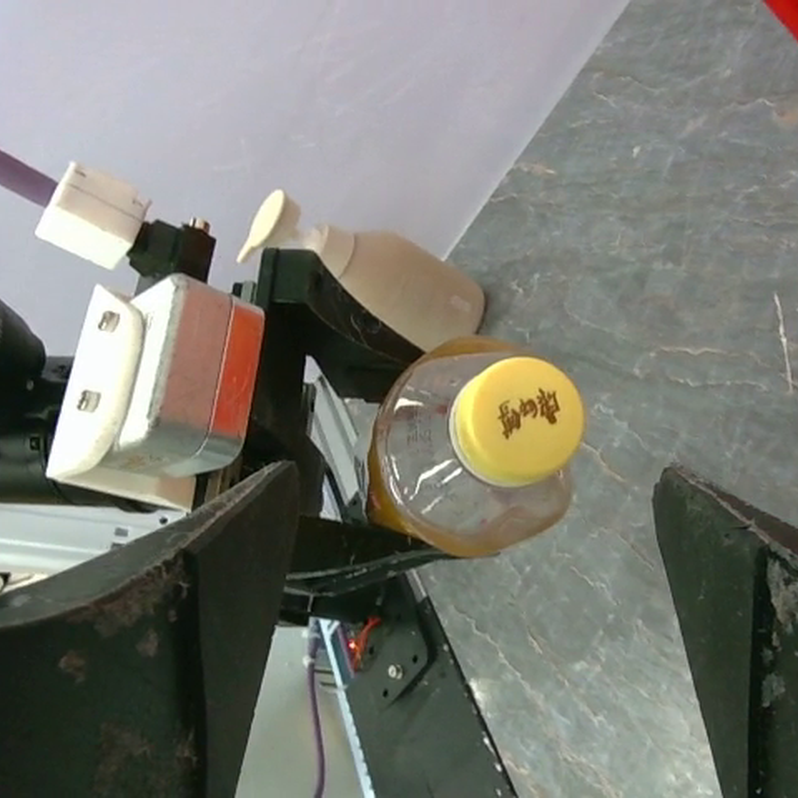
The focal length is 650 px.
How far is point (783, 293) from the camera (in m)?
0.391
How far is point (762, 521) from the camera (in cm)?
10.7
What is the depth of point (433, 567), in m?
0.529
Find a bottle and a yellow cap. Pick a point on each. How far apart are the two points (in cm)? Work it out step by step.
Bottle: at (477, 431), depth ≈ 15.0 cm
Yellow cap: at (517, 411), depth ≈ 15.2 cm
Gap in the image plane ≈ 1.0 cm
Depth gap = 15.2 − 15.0 = 0.2 cm
Straight-line distance = √(gap in the image plane² + depth gap²) = √(1.0² + 0.2²) = 1.0 cm
